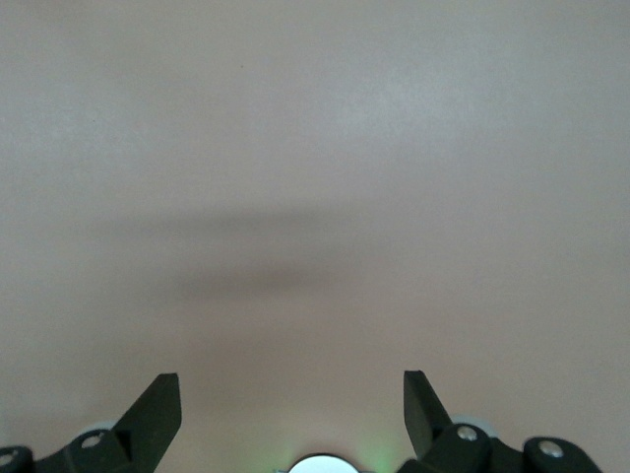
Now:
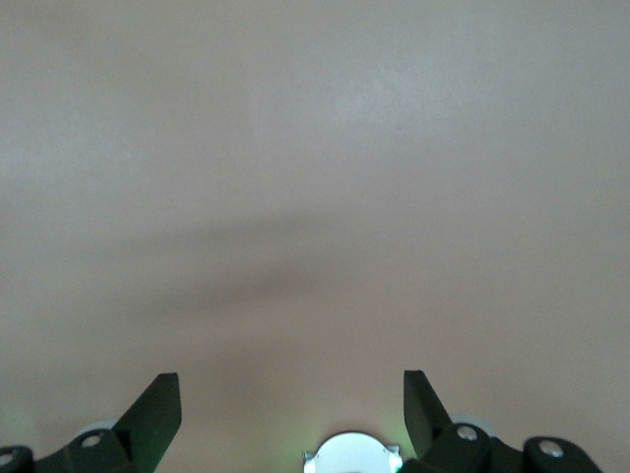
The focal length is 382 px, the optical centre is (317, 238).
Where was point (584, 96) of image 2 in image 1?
[597, 129]
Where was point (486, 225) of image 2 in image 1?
[484, 254]
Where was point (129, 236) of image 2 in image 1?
[113, 232]
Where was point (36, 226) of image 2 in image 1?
[19, 213]
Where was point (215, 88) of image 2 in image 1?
[213, 88]
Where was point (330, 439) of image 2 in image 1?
[303, 460]
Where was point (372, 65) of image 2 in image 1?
[378, 78]
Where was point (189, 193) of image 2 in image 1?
[178, 194]
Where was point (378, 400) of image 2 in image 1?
[356, 424]
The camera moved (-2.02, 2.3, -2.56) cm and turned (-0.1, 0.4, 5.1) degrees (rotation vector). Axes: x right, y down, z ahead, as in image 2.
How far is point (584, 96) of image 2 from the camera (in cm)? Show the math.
Match in image 1: (597, 129)
Lens distortion: small
Corrected for the turn = (597, 129) rotated by (0.1, -0.4, -5.1) degrees = (582, 105)
Parallax in y = 105 - 96 = 9 px, too small to triangulate
Depth by eye ≈ 57.4 cm
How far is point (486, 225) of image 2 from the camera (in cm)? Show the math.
Match in image 1: (484, 254)
Lens distortion: small
Corrected for the turn = (484, 254) rotated by (0.1, -0.4, -5.1) degrees = (482, 239)
Parallax in y = 239 - 225 = 14 px
Pixels from centre = 239 - 238 = 1 px
Depth = (focal length * move down - pixels from centre * move ahead) / parallax = (382 * 2.3 - 1 * (-2.56)) / 14 = (878.6 - (-2.56)) / 14 = 881.16 / 14 = 62.9 cm
